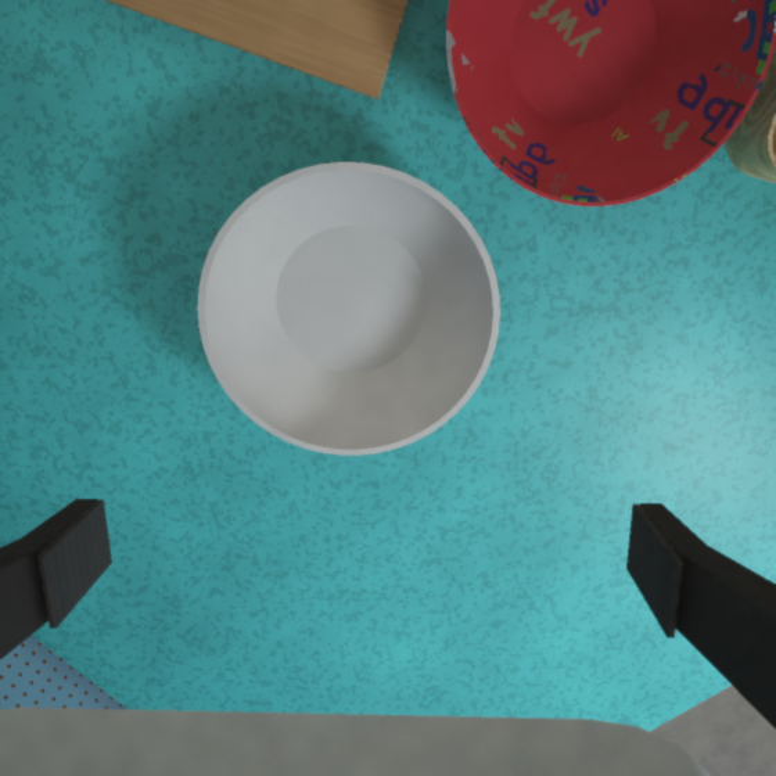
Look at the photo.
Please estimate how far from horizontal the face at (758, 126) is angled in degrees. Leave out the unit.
90
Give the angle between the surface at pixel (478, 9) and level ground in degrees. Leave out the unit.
50
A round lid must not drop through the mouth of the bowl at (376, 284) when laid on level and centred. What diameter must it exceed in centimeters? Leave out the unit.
12.7
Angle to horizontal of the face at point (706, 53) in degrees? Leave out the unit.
48
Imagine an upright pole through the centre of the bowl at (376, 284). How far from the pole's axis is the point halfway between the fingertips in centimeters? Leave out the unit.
0.7
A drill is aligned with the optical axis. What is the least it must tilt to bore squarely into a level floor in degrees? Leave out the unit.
22
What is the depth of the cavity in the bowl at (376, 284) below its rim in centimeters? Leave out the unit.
3.4
